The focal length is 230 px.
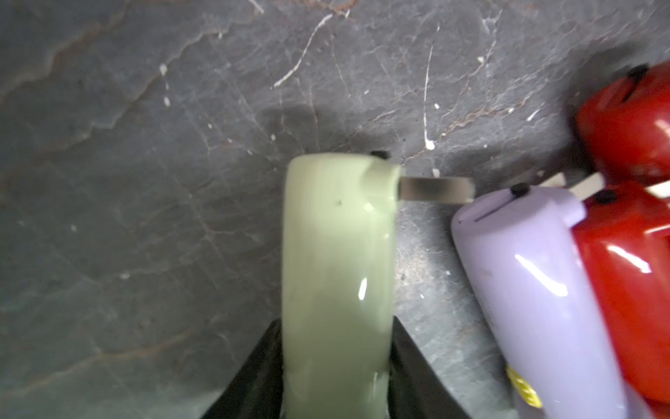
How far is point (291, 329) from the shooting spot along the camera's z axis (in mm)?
64

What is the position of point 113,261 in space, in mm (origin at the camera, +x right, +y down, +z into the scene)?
(-78, 20, 82)

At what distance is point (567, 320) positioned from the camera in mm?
81

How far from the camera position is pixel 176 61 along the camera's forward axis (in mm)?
78

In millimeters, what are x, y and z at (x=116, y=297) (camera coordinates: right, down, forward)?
(-78, 33, 84)

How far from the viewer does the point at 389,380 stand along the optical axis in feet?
0.244

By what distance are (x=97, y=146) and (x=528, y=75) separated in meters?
0.168

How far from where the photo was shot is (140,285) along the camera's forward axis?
85 millimetres

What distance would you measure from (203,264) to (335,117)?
0.072m

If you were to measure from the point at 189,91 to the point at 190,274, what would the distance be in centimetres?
6.1

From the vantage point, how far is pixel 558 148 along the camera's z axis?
0.359 feet

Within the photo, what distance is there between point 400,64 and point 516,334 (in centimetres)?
10.4

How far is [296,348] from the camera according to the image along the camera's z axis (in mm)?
64

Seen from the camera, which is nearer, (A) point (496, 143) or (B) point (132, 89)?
(B) point (132, 89)

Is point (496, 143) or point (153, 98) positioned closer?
point (153, 98)

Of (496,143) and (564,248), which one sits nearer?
(564,248)

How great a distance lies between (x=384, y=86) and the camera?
0.091 meters
